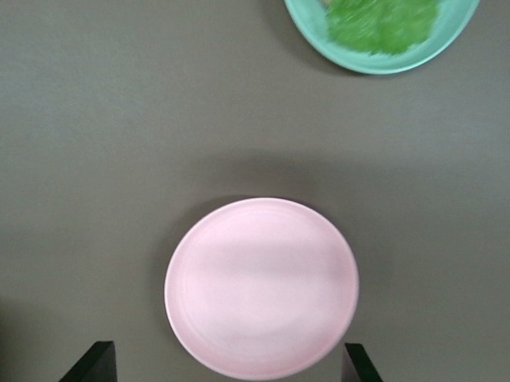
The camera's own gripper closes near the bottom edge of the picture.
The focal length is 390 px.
Right now, the pink plate at x=263, y=281 is 0.253 m from the gripper tips.
